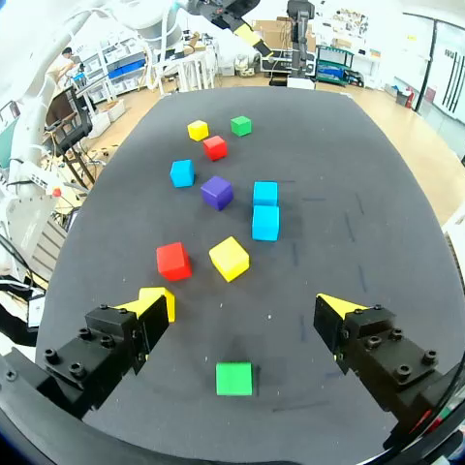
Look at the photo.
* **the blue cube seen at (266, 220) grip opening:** 3.0 centimetres
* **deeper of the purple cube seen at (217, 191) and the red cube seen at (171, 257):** the purple cube
